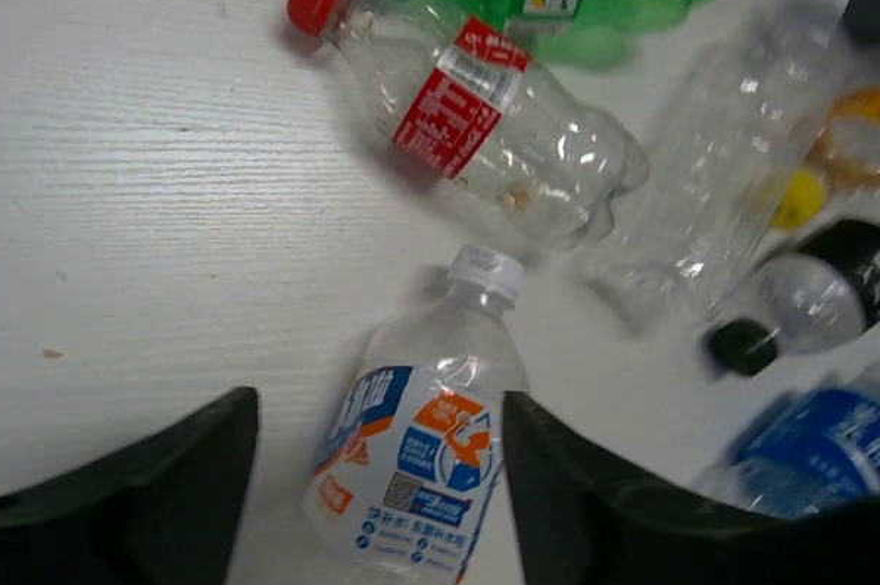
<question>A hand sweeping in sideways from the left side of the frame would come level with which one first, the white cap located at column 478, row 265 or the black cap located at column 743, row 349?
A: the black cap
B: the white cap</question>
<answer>B</answer>
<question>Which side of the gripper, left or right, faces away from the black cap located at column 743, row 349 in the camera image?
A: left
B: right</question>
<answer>A</answer>
